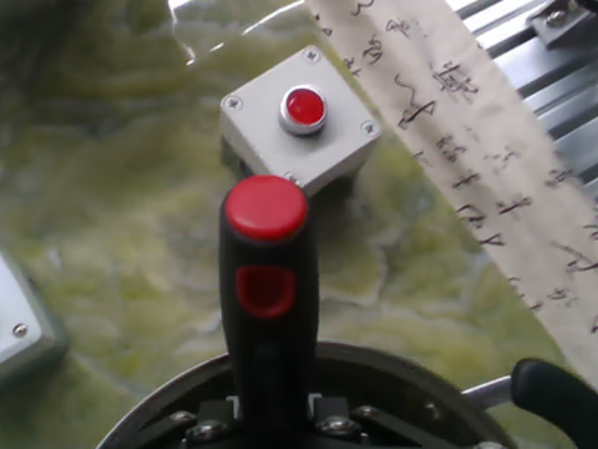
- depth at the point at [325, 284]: 46.0 cm
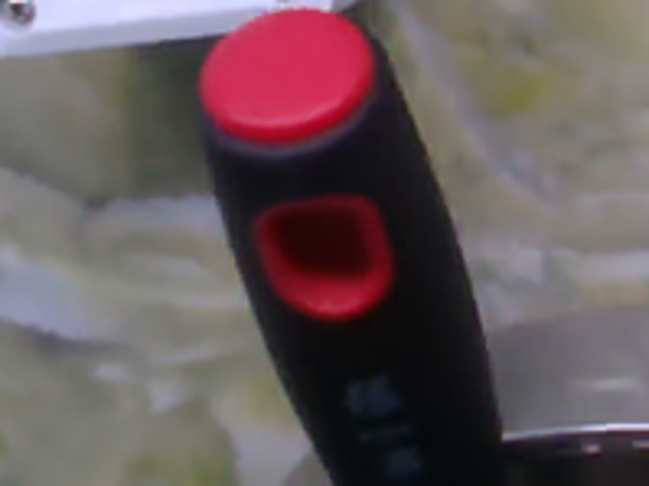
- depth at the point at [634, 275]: 35.2 cm
